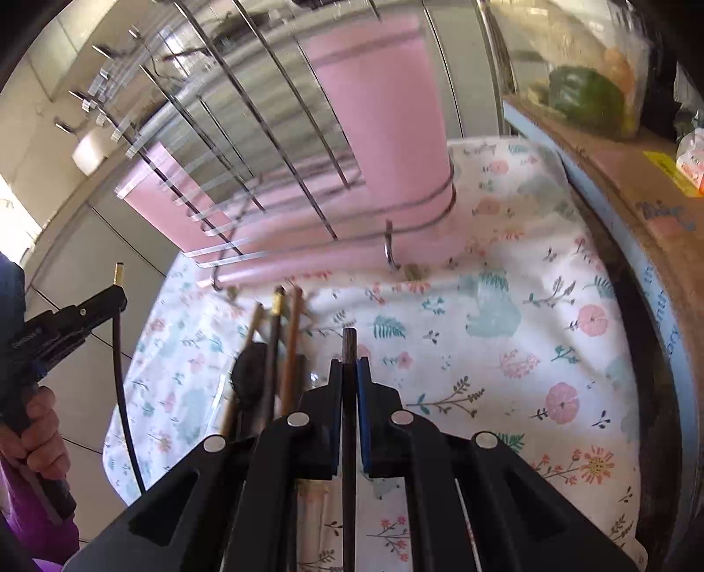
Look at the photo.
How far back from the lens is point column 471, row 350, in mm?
151 millimeters

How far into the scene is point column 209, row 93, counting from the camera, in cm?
62.1 centimeters

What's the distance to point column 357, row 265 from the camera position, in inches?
7.5 inches

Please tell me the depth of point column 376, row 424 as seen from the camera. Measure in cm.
7.6 centimeters

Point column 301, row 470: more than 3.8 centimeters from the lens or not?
yes

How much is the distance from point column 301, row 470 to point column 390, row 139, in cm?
14.3 centimeters

